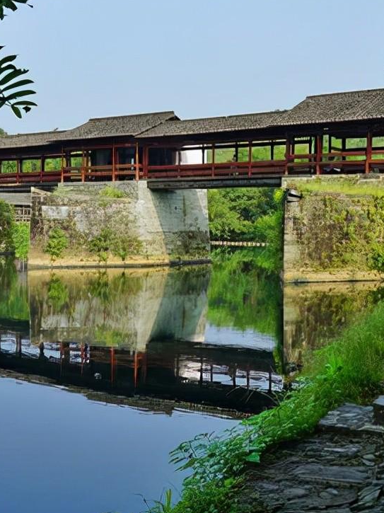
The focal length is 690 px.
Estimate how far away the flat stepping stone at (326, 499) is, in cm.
357.0
